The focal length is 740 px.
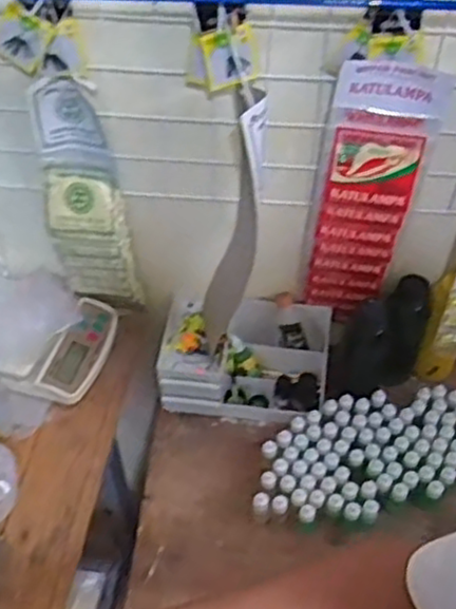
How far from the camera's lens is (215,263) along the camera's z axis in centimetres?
99.4

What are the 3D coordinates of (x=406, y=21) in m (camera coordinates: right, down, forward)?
(0.168, -0.266, 0.704)

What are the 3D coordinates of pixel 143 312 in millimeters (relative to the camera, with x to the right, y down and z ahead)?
(-121, 13, 1053)

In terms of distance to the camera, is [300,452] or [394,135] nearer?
[394,135]

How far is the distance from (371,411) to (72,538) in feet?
1.371

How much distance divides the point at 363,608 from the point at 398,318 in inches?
22.82

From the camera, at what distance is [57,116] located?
32.76 inches

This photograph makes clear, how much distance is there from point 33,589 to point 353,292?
0.539 meters

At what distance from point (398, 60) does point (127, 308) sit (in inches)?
19.68

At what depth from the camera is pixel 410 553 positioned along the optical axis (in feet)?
1.577

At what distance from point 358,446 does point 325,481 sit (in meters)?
0.067

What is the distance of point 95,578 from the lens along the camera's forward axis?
48.54 inches

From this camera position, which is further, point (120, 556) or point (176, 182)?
point (120, 556)

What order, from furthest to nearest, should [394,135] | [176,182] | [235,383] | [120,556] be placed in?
[120,556]
[235,383]
[176,182]
[394,135]

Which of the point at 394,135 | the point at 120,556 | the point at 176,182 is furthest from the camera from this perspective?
the point at 120,556

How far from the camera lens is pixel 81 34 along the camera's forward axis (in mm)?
752

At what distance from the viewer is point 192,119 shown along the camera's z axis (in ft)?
2.718

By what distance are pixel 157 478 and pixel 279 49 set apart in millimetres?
558

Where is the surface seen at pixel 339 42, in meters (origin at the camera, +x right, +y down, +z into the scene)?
(0.113, -0.265, 0.757)

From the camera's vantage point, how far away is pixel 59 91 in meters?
0.807

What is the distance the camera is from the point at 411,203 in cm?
85.9

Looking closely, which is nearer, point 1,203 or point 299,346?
point 1,203

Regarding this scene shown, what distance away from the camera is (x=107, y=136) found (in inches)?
33.41
